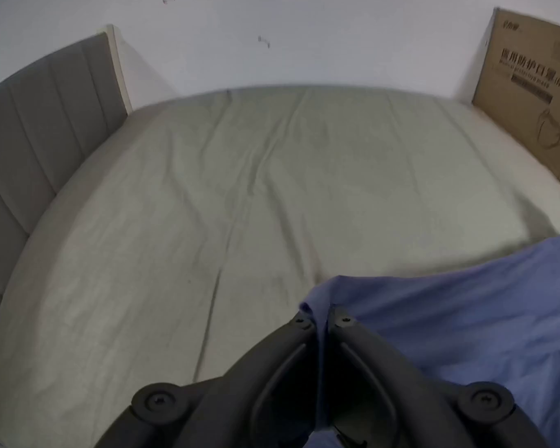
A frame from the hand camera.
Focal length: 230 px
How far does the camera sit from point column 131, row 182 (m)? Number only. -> 0.424
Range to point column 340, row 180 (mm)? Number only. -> 369
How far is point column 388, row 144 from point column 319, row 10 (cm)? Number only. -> 56.0
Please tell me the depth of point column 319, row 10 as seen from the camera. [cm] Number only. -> 54.5
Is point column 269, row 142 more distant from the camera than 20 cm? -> Yes
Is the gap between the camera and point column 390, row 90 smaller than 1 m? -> Yes
